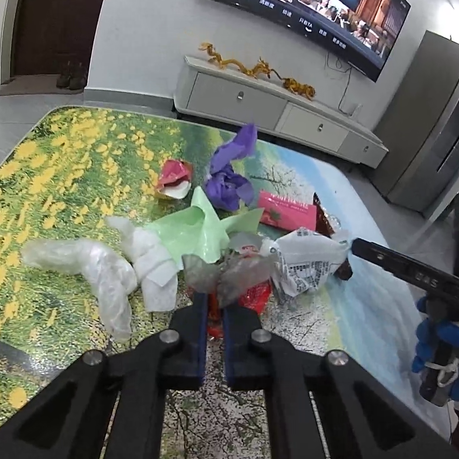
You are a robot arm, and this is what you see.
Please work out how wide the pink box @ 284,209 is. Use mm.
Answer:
That'd be about 36 millimetres.
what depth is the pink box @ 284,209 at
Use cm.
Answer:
26.4 centimetres from the camera.
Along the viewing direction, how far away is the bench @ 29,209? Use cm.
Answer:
Around 18.9 centimetres.
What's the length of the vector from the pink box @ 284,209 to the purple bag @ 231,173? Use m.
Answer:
roughly 0.070 metres
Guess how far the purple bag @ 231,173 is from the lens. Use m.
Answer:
The camera is 0.250 metres from the purple bag @ 231,173.
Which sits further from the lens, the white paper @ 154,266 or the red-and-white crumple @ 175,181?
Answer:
Farther: the red-and-white crumple
